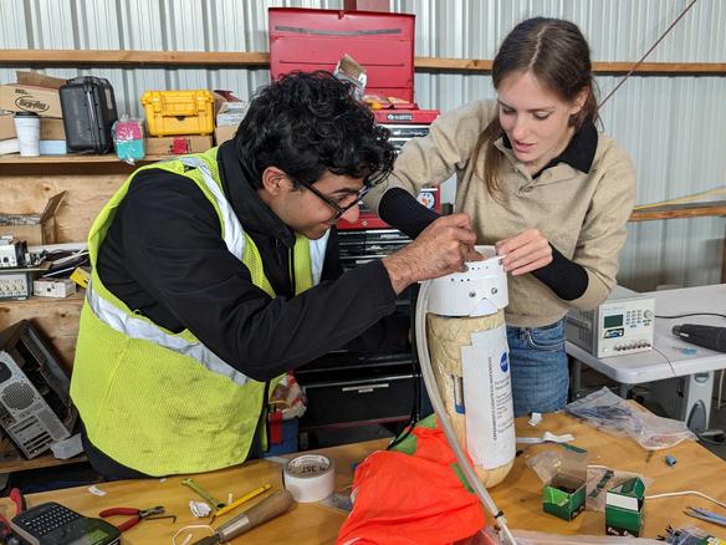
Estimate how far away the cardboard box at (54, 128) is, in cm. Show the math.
Opposite edges: (40, 131), (64, 131)
Real size ≈ 9.6 cm
Size in the image = 64 − 40 = 24 px
Focal length ≈ 630 px
Distance = focal length × real size ÷ size in the image = 630 × 9.6 ÷ 24 = 252.0 cm
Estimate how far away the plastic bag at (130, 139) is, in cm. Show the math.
Opposite edges: (126, 115), (131, 164)
Real size ≈ 19.3 cm
Size in the image = √((131 − 126)² + (164 − 115)²) = 49 px
Distance = focal length × real size ÷ size in the image = 630 × 19.3 ÷ 49 = 248.1 cm
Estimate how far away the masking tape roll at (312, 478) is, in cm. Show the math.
Opposite edges: (282, 478), (335, 478)
Real size ≈ 8.8 cm
Size in the image = 335 − 282 = 53 px
Distance = focal length × real size ÷ size in the image = 630 × 8.8 ÷ 53 = 104.6 cm
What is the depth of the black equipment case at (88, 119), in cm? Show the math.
Opposite edges: (88, 75), (88, 154)
Real size ≈ 30.2 cm
Size in the image = 154 − 75 = 79 px
Distance = focal length × real size ÷ size in the image = 630 × 30.2 ÷ 79 = 240.8 cm
